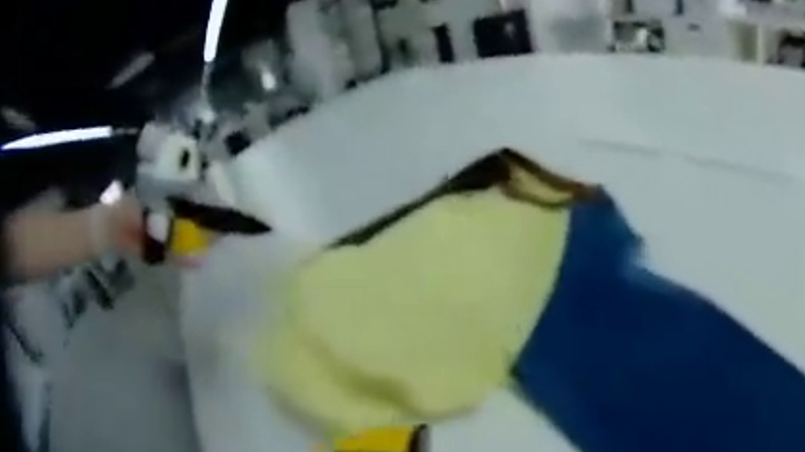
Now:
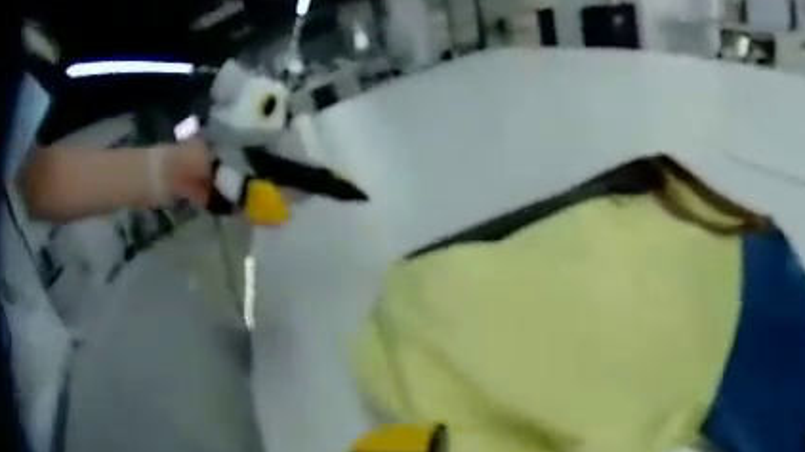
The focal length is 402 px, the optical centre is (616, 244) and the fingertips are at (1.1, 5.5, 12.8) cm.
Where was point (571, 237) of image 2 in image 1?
[423, 231]
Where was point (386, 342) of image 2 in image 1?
[288, 345]
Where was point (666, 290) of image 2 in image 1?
[496, 262]
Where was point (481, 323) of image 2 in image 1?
[344, 309]
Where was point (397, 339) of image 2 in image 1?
[294, 341]
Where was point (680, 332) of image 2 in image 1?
[503, 295]
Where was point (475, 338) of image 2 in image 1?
[340, 323]
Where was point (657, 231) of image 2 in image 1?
[495, 215]
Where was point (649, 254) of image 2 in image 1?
[486, 235]
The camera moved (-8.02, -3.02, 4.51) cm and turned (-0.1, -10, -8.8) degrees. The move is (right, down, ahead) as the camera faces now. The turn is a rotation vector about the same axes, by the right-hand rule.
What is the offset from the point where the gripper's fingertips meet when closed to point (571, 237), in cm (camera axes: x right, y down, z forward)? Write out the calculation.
Match in image 1: (423, 231)
Lens distortion: too large to triangulate
Depth: about 32.4 cm
Right of the camera = (x - centre x) * depth / focal length = (571 - 616) * 32.4 / 402 = -3.6 cm
Down from the camera = (y - centre y) * depth / focal length = (237 - 244) * 32.4 / 402 = -0.6 cm
Offset = (right, down, depth) - fingertips = (-3.6, -0.6, 32.4) - (1.1, 5.5, 12.8) = (-4.7, -6.1, 19.6) cm
If I closed now, would that point be between the fingertips? no
